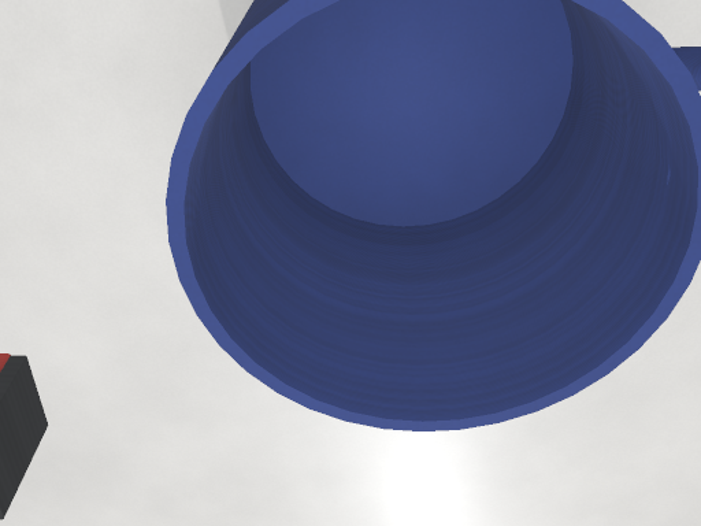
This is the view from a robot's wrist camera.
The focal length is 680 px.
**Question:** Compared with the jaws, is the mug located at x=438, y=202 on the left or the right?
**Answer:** I'm going with right.

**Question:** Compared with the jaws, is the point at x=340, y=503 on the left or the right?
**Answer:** I'm going with left.

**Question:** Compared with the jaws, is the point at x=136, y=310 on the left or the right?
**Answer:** I'm going with left.

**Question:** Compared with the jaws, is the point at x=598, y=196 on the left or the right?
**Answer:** I'm going with right.

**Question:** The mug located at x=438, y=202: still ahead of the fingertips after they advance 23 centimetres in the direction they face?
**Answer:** No

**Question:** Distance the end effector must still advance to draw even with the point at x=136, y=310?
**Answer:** 116 millimetres forward.

